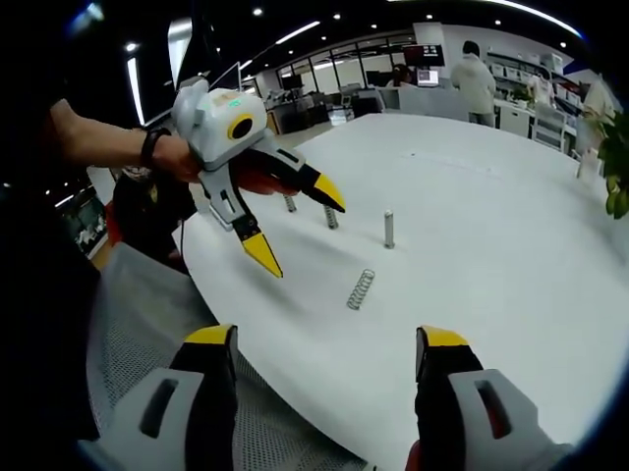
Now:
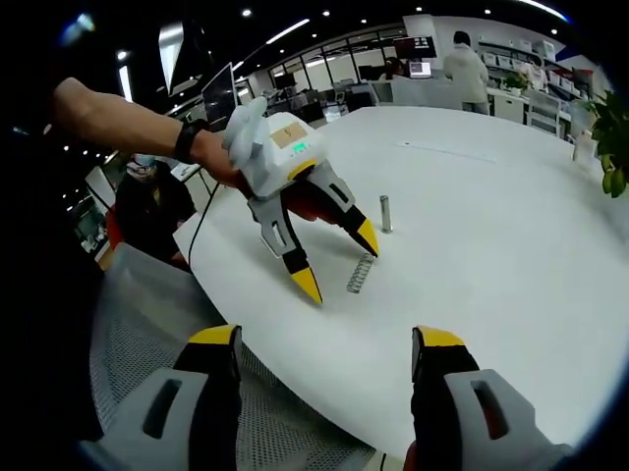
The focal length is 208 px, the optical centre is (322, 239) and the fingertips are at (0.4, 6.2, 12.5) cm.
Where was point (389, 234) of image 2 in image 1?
[392, 249]
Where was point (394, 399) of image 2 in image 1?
[391, 405]
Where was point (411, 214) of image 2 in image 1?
[414, 229]
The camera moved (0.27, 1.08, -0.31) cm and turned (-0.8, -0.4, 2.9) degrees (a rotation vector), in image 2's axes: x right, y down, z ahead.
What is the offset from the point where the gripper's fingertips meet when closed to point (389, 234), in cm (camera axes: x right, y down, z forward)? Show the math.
In image 1: (392, 249)
Lens distortion: small
With the camera's turn undone = (392, 249) rotated by (0.8, 0.4, -2.9) degrees = (394, 243)
Disparity in y = 243 − 234 = 9 px, too small to triangulate
Estimated depth ≈ 29.2 cm
Right of the camera ≈ 9.7 cm
Down from the camera ≈ -0.9 cm
Offset = (right, down, depth) − fingertips = (9.7, -0.9, 29.2) − (0.4, 6.2, 12.5) = (9.3, -7.1, 16.7) cm
Between the fingers? no
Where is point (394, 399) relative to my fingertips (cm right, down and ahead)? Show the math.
In image 1: (391, 405)
Lens distortion: too large to triangulate
Estimated depth ≈ 14.1 cm
Right of the camera ≈ 6.6 cm
Down from the camera ≈ 14.8 cm
Offset = (right, down, depth) − fingertips = (6.6, 14.8, 14.1) − (0.4, 6.2, 12.5) = (6.2, 8.6, 1.6) cm
Between the fingers? no
